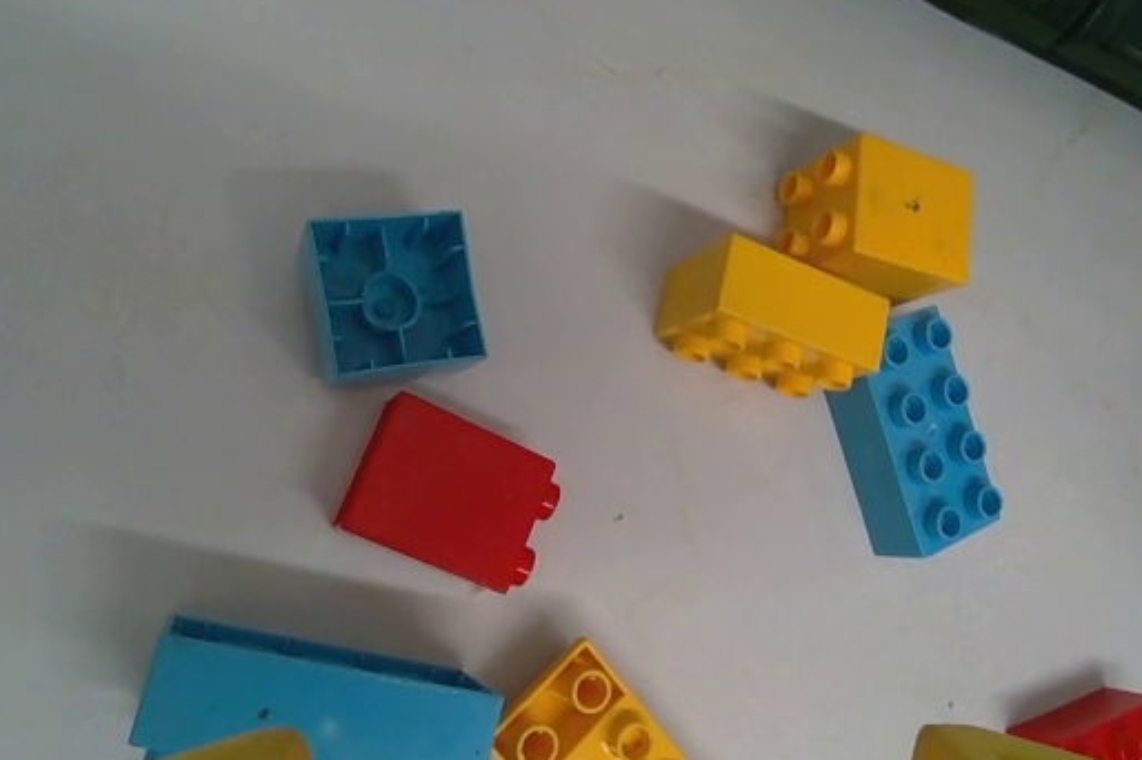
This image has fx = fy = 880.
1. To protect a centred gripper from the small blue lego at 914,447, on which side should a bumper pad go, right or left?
right
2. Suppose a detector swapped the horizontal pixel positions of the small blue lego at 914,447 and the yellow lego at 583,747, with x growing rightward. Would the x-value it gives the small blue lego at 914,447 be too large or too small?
too small
